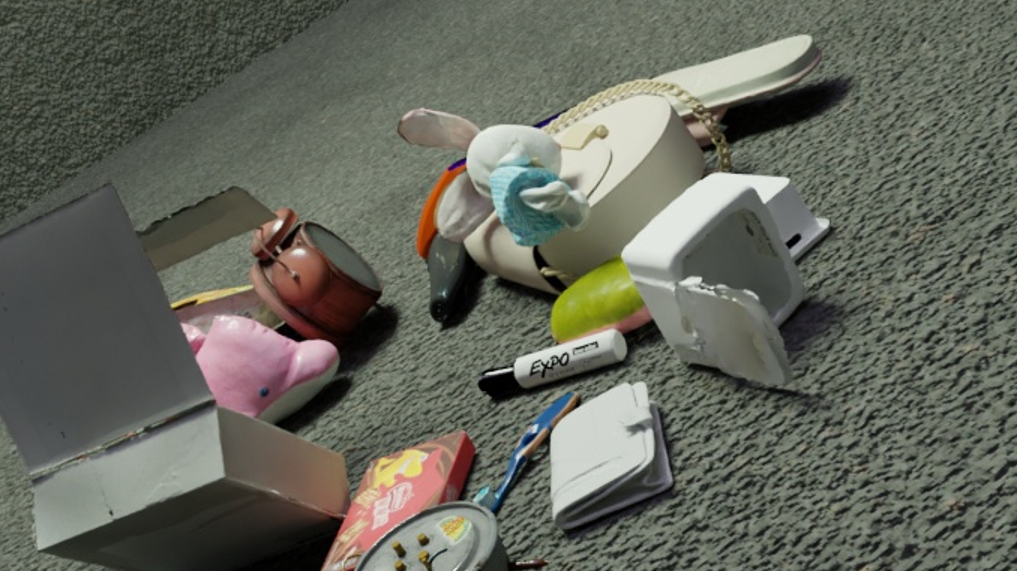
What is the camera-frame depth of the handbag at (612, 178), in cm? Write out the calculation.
Opposite edges: (490, 274), (676, 102)
Actual size parallel to the image plane: about 22.8 cm
Size in the image = sqrt((676 - 490)^2 + (274 - 102)^2) = 253 px
Focal length: about 1380 px
Distance from the camera = focal length * actual size / size in the image = 1380 * 22.8 / 253 = 124.4 cm
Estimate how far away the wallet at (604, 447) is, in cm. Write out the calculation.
Opposite edges: (550, 482), (665, 435)
Actual size parallel to the image plane: about 8.2 cm
Size in the image = sqrt((665 - 550)^2 + (482 - 435)^2) = 124 px
Distance from the camera = focal length * actual size / size in the image = 1380 * 8.2 / 124 = 91.3 cm
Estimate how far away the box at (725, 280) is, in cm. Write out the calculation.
Opposite edges: (686, 189), (786, 387)
Actual size parallel to the image plane: about 14.7 cm
Size in the image = sqrt((786 - 686)^2 + (387 - 189)^2) = 222 px
Distance from the camera = focal length * actual size / size in the image = 1380 * 14.7 / 222 = 91.4 cm
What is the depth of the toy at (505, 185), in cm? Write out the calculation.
Opposite edges: (398, 122), (586, 219)
Actual size parallel to the image plane: about 17.3 cm
Size in the image = sqrt((586 - 398)^2 + (219 - 122)^2) = 212 px
Distance from the camera = focal length * actual size / size in the image = 1380 * 17.3 / 212 = 112.6 cm
